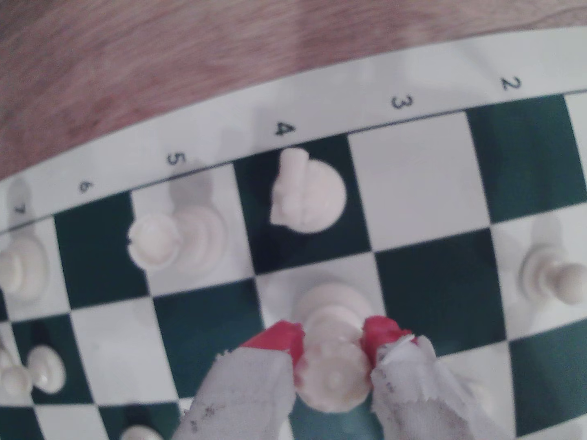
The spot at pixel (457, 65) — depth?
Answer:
14.0 centimeters
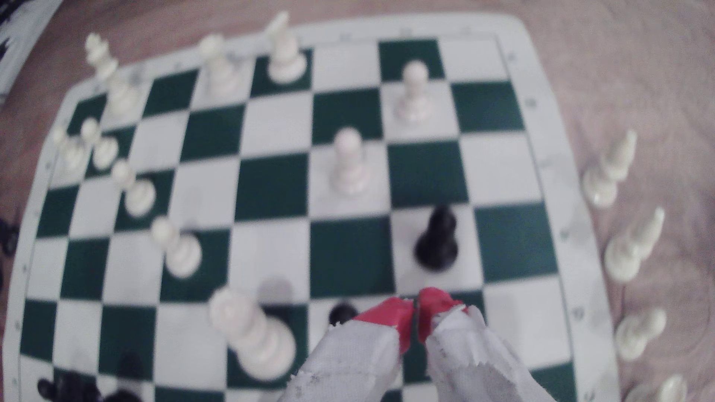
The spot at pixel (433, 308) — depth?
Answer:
9.9 centimeters
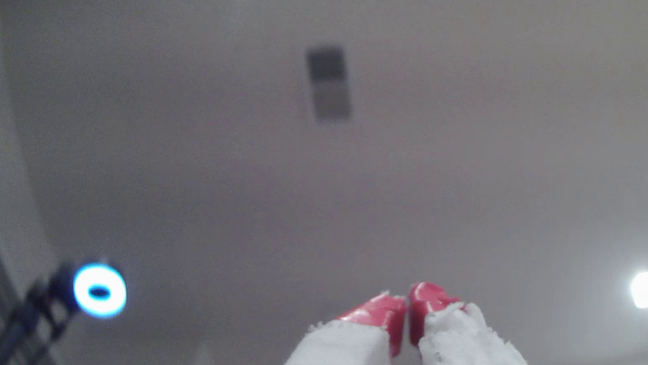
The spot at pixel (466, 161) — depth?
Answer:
102.2 centimeters
